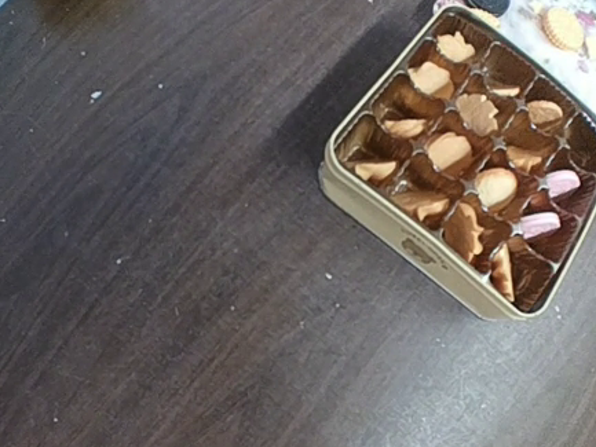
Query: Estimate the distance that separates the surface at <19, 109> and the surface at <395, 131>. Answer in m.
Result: 0.308
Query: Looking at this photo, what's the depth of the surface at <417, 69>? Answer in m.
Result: 0.326
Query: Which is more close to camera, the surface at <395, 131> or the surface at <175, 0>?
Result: surface at <395, 131>
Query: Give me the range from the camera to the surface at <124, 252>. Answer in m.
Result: 0.321
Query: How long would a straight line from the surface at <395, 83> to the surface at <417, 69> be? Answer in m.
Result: 0.029
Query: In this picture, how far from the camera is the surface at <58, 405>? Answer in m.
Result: 0.292
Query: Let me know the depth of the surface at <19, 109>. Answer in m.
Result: 0.343
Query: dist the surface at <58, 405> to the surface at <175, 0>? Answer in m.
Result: 0.351
